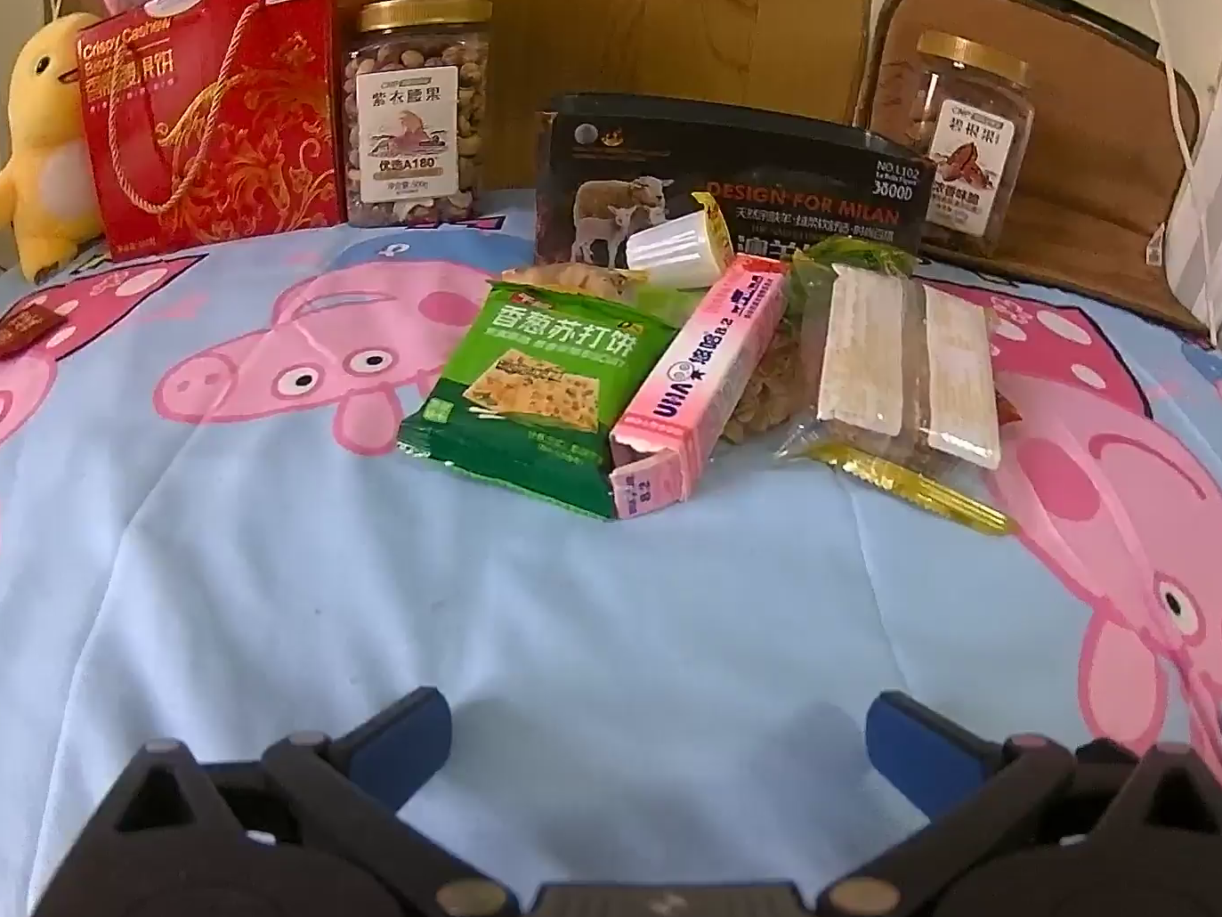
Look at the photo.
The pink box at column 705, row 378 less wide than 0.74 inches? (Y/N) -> N
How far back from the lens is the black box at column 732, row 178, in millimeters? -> roughly 287 millimeters
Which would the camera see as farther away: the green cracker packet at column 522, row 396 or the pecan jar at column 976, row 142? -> the pecan jar
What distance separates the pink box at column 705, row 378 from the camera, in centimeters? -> roughly 20.5 centimeters
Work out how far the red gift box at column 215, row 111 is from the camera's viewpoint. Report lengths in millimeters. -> roughly 281 millimeters
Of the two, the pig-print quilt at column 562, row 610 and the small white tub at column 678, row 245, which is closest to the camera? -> the pig-print quilt
